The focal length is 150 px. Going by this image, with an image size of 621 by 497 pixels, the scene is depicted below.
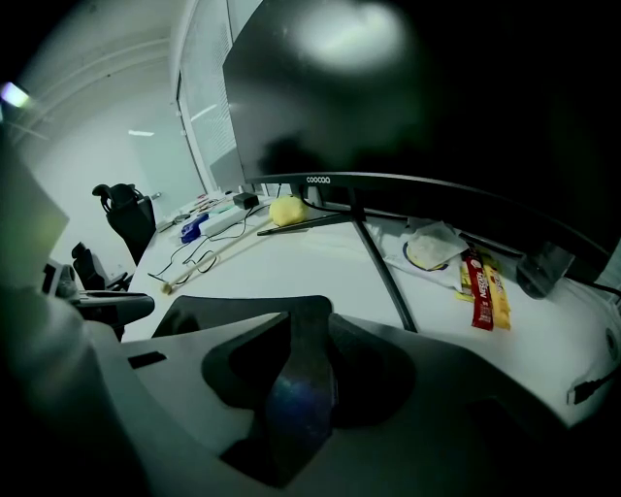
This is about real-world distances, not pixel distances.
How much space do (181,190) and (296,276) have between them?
287.3cm

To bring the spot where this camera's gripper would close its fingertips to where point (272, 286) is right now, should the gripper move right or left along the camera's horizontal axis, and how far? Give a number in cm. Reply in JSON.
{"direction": "left", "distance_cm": 4.5}

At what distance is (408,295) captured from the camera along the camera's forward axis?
0.143 metres

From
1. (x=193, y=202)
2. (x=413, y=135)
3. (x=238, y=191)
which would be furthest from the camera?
(x=193, y=202)

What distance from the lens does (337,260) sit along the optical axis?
21.1 centimetres

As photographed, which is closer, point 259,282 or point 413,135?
point 413,135

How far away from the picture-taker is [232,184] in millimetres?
846

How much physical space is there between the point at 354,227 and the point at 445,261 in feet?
0.504

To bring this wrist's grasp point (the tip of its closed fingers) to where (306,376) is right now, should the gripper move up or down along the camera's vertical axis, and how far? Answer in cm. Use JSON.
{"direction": "down", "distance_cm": 5.6}

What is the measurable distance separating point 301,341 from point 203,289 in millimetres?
186

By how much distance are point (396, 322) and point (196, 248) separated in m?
0.439

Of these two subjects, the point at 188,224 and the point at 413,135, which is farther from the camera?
the point at 188,224

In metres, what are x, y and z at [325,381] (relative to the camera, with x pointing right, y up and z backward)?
(0.012, -0.110, -0.094)

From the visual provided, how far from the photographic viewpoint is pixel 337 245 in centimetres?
23.8

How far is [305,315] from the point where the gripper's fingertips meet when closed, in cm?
4.6

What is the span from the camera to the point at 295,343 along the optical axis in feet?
0.410

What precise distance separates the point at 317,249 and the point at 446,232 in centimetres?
19.4

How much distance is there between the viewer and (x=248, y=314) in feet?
0.516

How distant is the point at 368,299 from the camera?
152 millimetres

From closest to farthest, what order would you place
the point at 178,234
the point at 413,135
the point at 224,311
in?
1. the point at 413,135
2. the point at 224,311
3. the point at 178,234

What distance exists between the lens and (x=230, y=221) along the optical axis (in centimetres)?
40.9

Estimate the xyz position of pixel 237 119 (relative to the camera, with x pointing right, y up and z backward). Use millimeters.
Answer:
(-176, 304, -263)

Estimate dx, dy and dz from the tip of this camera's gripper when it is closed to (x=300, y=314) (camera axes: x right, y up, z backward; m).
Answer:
(-0.004, -0.020, -0.044)

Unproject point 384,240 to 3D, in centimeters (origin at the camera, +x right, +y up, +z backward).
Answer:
(11.9, 1.0, -22.0)

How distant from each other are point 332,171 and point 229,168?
2.831ft

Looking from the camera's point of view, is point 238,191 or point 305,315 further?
point 238,191

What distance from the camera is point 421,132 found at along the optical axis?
3.08 inches
